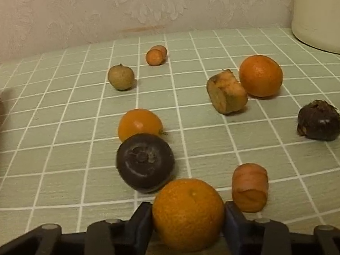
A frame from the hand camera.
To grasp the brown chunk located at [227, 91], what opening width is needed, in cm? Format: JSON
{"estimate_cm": 3.1}
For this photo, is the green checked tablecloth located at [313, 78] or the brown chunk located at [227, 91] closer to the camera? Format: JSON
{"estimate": "brown chunk"}
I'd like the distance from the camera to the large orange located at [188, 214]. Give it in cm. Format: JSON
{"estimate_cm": 12.7}
